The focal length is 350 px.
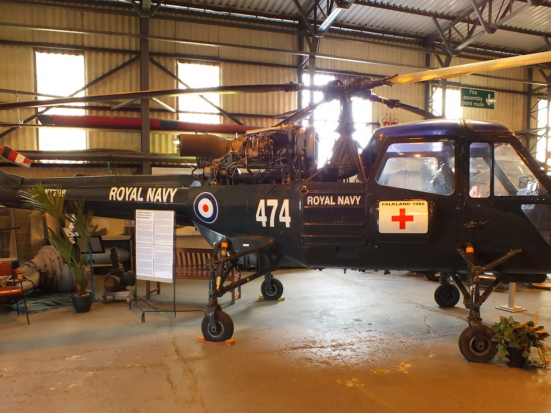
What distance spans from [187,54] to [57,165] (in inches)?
195

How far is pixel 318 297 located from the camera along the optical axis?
6616 mm

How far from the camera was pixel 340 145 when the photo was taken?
445cm

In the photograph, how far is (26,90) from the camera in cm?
957

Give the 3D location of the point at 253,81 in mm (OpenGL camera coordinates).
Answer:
(-740, 4045, -11621)

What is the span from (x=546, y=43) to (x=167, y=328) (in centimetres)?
1756

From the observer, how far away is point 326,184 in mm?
4343

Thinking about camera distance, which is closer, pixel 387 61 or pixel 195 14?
pixel 195 14

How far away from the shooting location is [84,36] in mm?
9845

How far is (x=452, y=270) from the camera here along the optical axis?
4289 millimetres

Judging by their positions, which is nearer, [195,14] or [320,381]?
[320,381]

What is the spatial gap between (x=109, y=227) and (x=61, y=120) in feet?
9.70

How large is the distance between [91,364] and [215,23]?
9.54 metres

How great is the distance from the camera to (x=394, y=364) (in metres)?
3.91

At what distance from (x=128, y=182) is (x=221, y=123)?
563 centimetres

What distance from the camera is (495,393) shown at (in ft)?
10.9

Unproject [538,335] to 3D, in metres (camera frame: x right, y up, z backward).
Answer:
(2.85, -1.40, -3.88)

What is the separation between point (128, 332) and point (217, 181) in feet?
7.91

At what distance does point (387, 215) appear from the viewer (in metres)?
4.11

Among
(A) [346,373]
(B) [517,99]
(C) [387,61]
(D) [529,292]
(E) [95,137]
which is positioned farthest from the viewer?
(B) [517,99]

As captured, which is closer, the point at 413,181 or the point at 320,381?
the point at 320,381

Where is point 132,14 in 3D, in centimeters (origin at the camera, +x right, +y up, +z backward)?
(-378, 508, -942)

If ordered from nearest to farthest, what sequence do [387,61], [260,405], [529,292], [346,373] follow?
1. [260,405]
2. [346,373]
3. [529,292]
4. [387,61]
